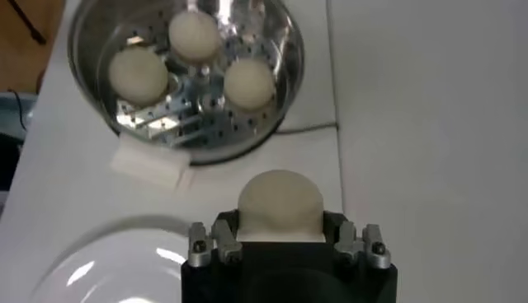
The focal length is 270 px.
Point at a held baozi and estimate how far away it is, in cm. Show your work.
Location: (280, 202)
Endpoints: (239, 201), (322, 203)
Apparent size = √((322 - 239)² + (203 - 201)²) = 83 px
True size ≈ 7.0 cm
Depth = focal length × true size / apparent size = 270 × 7.0 / 83 = 22.8 cm
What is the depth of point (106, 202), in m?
0.465
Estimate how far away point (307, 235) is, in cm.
21.7
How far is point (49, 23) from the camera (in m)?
1.310
